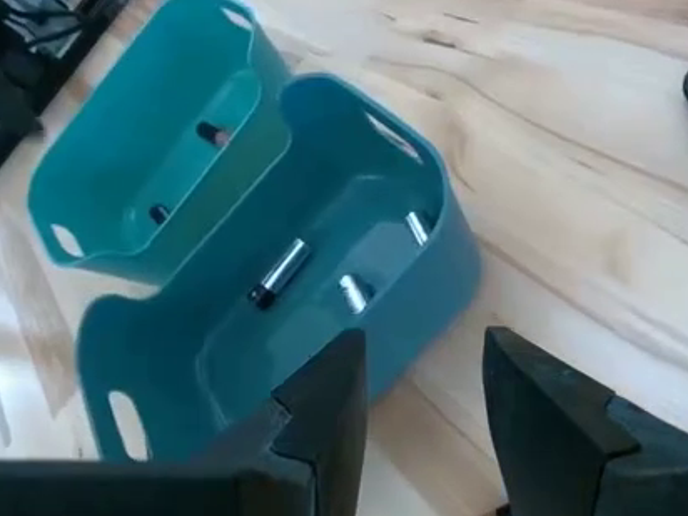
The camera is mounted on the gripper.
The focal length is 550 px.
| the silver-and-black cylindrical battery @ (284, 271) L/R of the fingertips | left |
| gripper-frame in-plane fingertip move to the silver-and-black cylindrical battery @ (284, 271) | 6.2 cm left / 6.5 cm down |
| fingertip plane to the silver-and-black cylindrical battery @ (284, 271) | 21.2 cm |
